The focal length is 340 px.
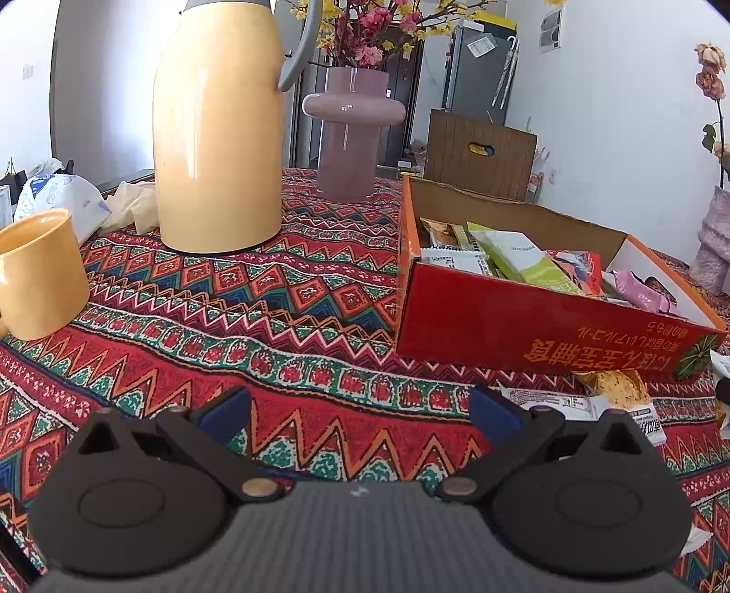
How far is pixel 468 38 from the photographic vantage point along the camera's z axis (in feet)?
7.049

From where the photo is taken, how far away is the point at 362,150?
451 mm

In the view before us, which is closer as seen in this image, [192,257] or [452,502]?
[452,502]

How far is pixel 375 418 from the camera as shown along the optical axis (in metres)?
0.176

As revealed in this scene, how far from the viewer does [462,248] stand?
29.9cm

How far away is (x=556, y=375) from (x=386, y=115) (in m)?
0.386

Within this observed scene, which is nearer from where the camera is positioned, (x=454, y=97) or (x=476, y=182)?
(x=476, y=182)

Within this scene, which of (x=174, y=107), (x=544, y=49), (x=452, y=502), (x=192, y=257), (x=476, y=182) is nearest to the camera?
(x=452, y=502)

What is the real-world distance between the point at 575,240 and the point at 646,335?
22.8 cm

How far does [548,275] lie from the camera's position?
0.760 ft

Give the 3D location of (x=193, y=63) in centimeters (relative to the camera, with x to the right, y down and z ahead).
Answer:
(-14.1, -20.4, 20.9)

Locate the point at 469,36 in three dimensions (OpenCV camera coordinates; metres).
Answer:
(0.931, -2.294, 2.137)

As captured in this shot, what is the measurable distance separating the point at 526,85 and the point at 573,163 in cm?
114.2

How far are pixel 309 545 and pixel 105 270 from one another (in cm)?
33.3

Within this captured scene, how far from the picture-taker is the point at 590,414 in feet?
0.497

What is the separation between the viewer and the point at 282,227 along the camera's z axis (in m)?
0.378

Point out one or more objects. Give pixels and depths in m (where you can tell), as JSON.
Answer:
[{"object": "red cardboard box", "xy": [538, 319], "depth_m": 0.186}, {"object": "pink vase", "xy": [351, 132], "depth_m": 0.431}, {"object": "orange packet", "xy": [616, 386], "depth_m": 0.176}, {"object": "yellow mug", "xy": [41, 274]}, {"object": "white packet", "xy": [575, 406], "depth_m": 0.156}, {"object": "yellow thermos", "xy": [219, 128], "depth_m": 0.247}]

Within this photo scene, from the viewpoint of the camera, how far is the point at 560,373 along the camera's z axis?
0.212 meters
